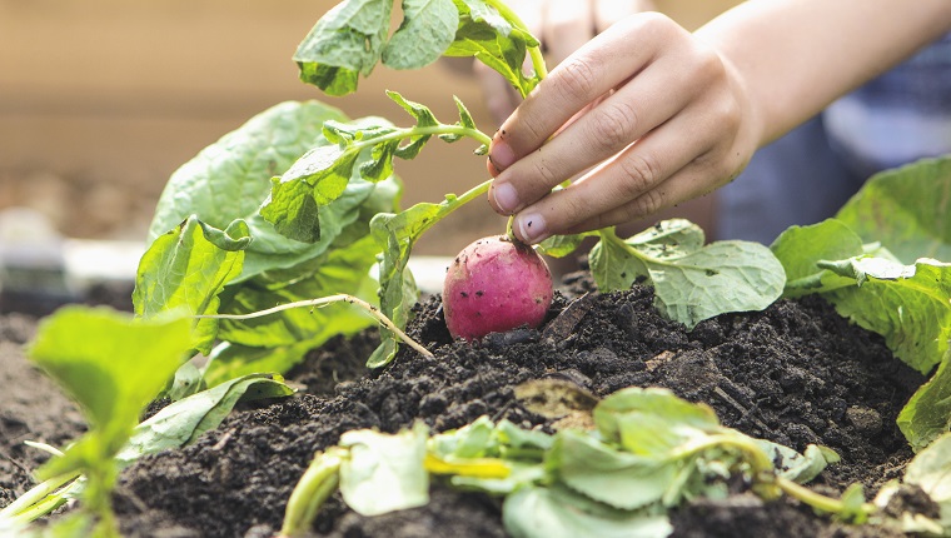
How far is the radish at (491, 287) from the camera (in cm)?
64.7
